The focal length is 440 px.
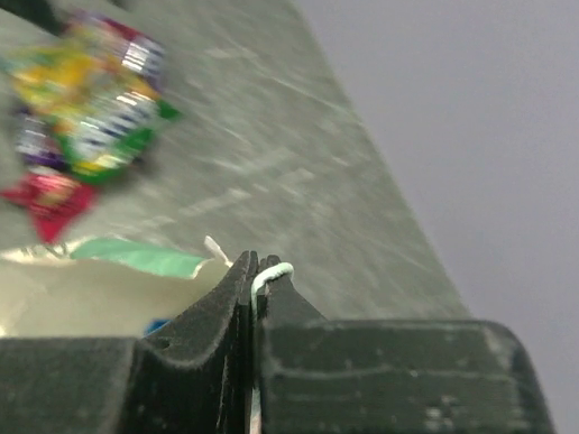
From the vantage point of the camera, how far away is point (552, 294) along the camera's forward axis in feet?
1.982

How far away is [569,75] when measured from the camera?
51.9 cm

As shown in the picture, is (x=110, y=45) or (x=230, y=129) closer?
(x=110, y=45)

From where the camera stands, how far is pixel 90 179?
0.472 metres

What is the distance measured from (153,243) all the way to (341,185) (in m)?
0.298

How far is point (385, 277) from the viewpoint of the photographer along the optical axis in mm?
642

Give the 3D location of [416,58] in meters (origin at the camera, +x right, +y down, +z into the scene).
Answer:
(0.196, -0.244, 0.679)

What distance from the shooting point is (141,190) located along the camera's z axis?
0.529 m

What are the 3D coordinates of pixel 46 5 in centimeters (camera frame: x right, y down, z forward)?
(-19.8, -17.3, 34.8)

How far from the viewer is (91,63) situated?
485 millimetres

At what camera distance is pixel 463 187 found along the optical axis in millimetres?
674

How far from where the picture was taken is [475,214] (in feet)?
2.195

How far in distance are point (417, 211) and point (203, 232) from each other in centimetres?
36.3

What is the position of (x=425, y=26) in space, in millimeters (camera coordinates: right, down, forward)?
(202, -284, 652)

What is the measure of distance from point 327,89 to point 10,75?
1.511ft

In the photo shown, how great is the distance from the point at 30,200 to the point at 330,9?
0.606 meters

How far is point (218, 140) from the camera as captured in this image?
605mm

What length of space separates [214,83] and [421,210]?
38.3 cm

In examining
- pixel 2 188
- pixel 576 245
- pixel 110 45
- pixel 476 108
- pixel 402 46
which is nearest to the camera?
pixel 2 188

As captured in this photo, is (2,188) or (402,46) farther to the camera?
(402,46)

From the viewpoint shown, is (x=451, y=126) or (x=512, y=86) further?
(x=451, y=126)

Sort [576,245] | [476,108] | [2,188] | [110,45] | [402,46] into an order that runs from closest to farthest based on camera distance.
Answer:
[2,188] < [110,45] < [576,245] < [476,108] < [402,46]

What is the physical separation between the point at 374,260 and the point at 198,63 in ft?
1.269
